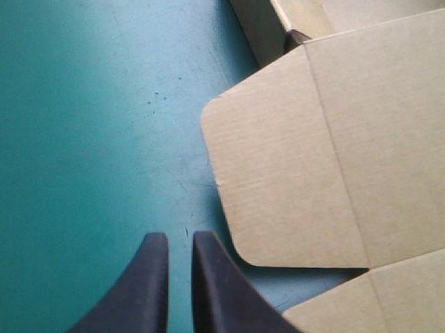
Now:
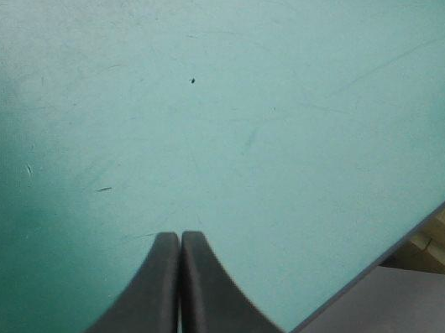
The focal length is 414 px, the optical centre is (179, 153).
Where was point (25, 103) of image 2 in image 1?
[192, 178]
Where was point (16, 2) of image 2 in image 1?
[199, 88]
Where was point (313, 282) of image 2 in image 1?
out of view
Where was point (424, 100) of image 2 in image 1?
out of view
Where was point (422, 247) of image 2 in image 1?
out of view
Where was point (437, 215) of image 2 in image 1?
out of view
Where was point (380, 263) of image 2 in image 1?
out of view
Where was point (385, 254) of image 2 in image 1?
out of view
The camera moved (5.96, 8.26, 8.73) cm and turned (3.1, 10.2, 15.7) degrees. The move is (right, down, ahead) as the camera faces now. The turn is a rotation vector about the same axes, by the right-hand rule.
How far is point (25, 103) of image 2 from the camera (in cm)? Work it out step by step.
In image 1: (192, 178)
Lens distortion: small
Corrected for the turn = (192, 178) rotated by (-3.1, -10.2, -15.7) degrees = (128, 206)
Parallax in x = 128 − 25 = 103 px
Pixels from centre = 128 − 179 = -51 px
Depth = (focal length × move right − pixels from centre × move ahead) ÷ parallax = (414 × 5.96 − (-51) × 8.73) ÷ 103 = (2467.44 − (-445.23)) ÷ 103 = 2912.67 ÷ 103 = 28.3 cm
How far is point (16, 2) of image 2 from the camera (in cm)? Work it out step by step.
In image 1: (199, 88)
Lens distortion: small
Corrected for the turn = (199, 88) rotated by (-3.1, -10.2, -15.7) degrees = (111, 117)
Parallax in y = 117 − 2 = 115 px
Pixels from centre = 117 − 153 = -36 px
Depth = (focal length × move down − pixels from centre × move ahead) ÷ parallax = (414 × 8.26 − (-36) × 8.73) ÷ 115 = (3419.64 − (-314.28)) ÷ 115 = 3733.92 ÷ 115 = 32.5 cm
